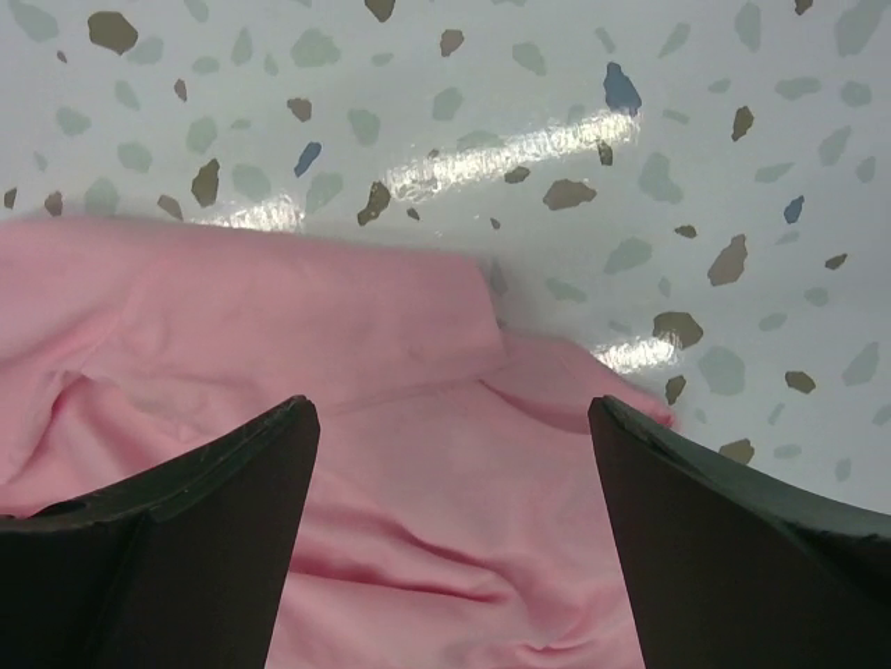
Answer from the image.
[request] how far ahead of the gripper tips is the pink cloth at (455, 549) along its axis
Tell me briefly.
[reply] Around 0.8 cm forward.
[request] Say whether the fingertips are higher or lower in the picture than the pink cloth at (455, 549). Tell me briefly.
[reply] The fingertips are higher in the picture.
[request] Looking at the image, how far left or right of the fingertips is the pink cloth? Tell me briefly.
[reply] Approximately 0.1 cm right.
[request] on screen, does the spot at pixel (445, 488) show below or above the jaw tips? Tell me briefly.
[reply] In the image, the spot at pixel (445, 488) is below the jaw tips.
